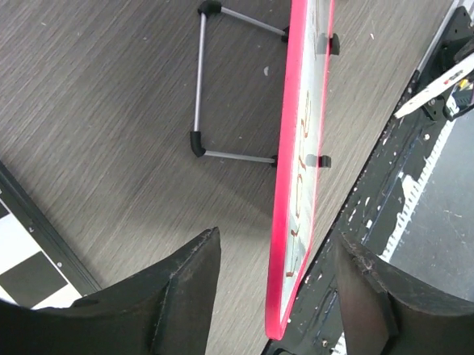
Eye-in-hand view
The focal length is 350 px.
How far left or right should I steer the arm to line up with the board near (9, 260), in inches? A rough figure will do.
left: 8

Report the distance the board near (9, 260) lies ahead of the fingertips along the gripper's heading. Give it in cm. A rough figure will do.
5

